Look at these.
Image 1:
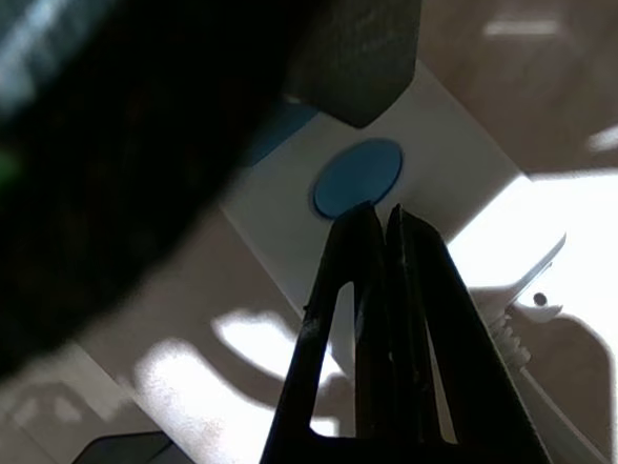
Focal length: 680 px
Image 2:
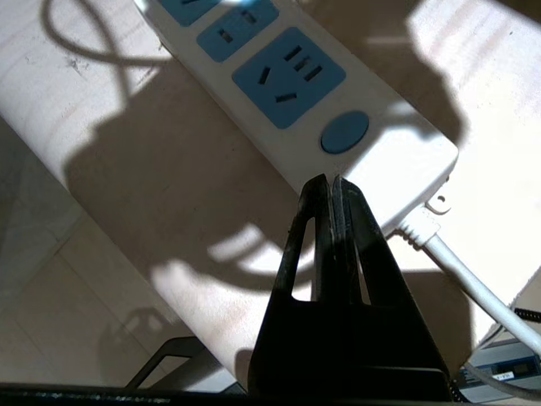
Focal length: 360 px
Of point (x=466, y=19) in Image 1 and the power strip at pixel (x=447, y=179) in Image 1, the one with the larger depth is point (x=466, y=19) in Image 1.
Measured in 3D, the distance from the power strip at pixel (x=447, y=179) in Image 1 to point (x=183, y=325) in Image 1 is 7.5 cm.
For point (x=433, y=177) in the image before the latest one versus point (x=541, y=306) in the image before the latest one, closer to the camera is point (x=433, y=177) in the image before the latest one.
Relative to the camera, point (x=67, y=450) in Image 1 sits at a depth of 100.4 cm.
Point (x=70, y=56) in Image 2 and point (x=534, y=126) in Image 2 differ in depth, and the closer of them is point (x=534, y=126) in Image 2.
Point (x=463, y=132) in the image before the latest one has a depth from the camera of 13.8 cm.
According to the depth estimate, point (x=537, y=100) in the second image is 13.7 cm from the camera.
